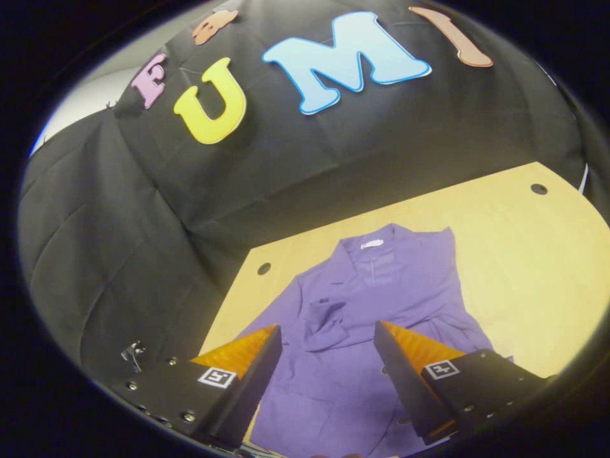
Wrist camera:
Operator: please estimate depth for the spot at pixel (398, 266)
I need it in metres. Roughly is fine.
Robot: 0.36 metres.
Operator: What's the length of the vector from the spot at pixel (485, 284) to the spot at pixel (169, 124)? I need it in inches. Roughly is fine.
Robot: My estimate is 42 inches.
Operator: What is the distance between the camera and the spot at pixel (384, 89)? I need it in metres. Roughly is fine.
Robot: Maybe 0.35 metres.
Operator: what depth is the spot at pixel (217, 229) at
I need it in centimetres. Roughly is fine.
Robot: Maybe 87 centimetres.
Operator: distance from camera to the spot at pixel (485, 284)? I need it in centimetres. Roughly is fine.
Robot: The spot at pixel (485, 284) sits about 22 centimetres away.
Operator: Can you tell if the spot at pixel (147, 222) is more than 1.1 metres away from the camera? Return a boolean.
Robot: False
